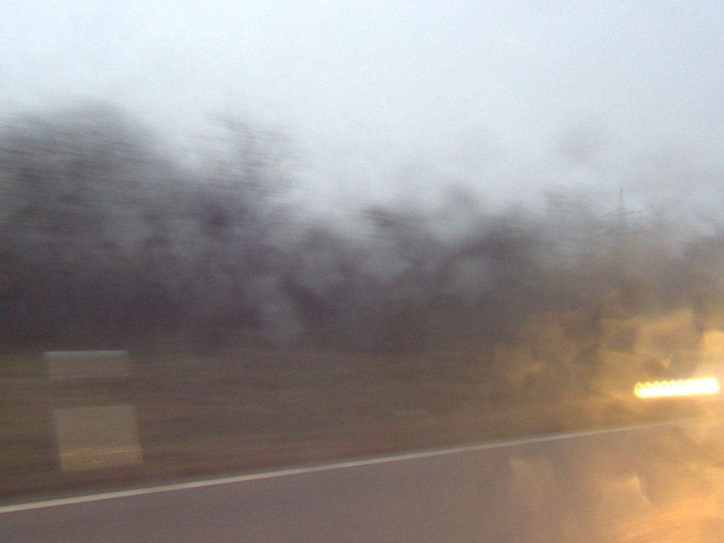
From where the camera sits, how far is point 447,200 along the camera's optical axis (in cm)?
1559

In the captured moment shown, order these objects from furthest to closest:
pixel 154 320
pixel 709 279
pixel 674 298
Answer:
1. pixel 709 279
2. pixel 674 298
3. pixel 154 320

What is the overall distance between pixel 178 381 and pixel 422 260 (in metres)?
7.01

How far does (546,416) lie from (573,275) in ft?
24.8

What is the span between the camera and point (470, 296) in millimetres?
15051

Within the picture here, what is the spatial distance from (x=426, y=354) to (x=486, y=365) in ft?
4.33

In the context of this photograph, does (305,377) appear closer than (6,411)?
No

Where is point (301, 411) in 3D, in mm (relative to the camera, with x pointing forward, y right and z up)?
(9134, -879, -1945)

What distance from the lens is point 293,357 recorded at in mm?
10458

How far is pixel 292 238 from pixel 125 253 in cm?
362

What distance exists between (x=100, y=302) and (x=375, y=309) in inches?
213

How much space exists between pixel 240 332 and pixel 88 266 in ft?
8.73

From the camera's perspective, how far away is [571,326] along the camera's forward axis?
16.1m

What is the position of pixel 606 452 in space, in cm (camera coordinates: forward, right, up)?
(730, 261, -189)

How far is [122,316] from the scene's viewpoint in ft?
31.4

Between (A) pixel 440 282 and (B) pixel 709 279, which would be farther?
(B) pixel 709 279

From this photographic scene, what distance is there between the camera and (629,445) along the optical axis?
758cm

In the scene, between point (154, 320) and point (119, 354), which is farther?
point (154, 320)

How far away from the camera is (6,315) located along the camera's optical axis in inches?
341

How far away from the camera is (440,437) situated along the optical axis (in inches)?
296

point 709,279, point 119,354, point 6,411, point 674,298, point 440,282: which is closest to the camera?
point 6,411

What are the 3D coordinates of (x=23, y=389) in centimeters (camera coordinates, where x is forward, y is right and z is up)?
(745, -421, -140)

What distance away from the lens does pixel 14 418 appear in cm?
695
